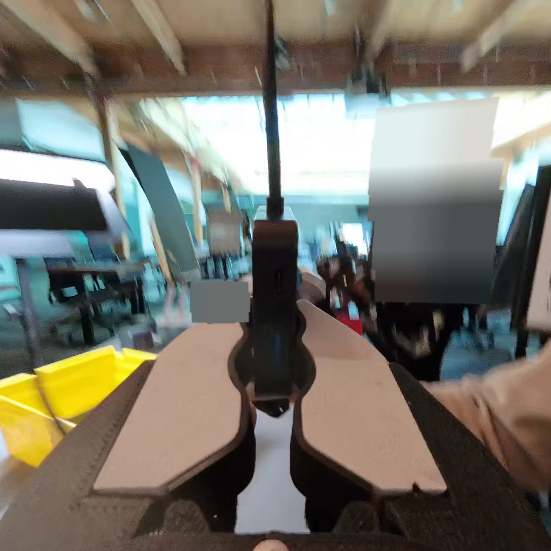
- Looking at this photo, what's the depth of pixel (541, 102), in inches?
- About 206.7 in
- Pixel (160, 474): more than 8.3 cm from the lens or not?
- No
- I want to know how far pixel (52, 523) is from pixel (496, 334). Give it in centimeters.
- About 441.8 cm
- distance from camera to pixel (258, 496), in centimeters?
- About 38.1 cm
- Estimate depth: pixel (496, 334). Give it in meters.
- About 3.673 m
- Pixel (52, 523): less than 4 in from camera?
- Yes
